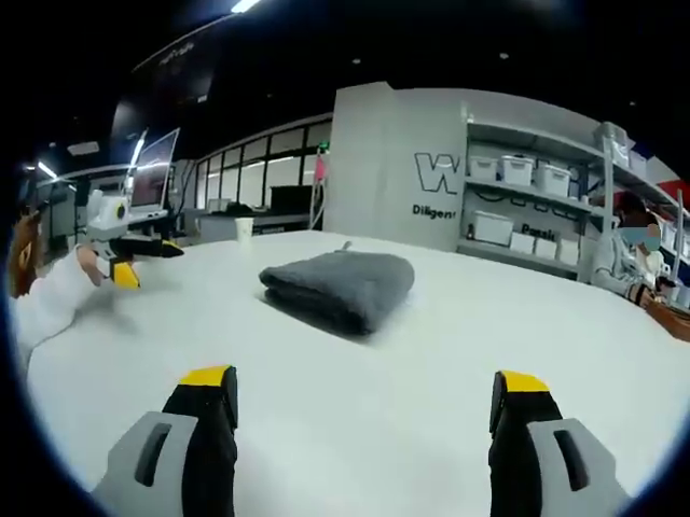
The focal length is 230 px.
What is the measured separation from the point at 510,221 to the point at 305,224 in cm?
248.2

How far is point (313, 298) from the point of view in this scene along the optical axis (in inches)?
10.78

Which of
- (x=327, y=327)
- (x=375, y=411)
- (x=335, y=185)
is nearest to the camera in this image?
(x=375, y=411)

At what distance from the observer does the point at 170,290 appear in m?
0.30

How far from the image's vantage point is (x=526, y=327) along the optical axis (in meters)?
0.28

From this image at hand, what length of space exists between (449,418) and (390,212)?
2.69 m

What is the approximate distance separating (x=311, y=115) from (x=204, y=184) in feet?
13.98

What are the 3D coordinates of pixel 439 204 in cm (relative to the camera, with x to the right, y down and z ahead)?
(92.3, -73.6, 240.7)

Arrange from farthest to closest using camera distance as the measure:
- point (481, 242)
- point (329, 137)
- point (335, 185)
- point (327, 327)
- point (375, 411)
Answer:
point (329, 137)
point (335, 185)
point (481, 242)
point (327, 327)
point (375, 411)

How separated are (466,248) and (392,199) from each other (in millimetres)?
1034

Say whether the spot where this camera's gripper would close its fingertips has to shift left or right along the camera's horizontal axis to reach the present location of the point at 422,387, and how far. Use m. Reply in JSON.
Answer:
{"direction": "right", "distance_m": 0.043}

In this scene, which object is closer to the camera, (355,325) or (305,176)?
(355,325)

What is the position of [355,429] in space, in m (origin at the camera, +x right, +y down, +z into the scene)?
(-0.002, 0.110, 0.128)

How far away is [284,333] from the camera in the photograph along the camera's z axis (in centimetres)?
24.0

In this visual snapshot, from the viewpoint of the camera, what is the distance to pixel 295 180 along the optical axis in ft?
12.63

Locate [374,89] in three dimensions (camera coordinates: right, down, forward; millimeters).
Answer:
(214, -2303, 2264)

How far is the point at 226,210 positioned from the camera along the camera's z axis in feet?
8.28

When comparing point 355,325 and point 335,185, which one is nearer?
point 355,325

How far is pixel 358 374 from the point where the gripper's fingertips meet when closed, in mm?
71

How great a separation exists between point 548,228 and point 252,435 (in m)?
2.82

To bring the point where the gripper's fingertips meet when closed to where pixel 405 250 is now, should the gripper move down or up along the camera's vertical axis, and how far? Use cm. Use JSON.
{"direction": "up", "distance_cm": 12.5}

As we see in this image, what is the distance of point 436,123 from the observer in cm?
219.1

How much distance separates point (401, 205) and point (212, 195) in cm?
541.6

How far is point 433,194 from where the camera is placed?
241.3cm

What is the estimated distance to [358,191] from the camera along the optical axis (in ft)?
8.83

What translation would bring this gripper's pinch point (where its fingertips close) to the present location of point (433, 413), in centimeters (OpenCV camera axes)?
(4.7, 5.5, 1.4)
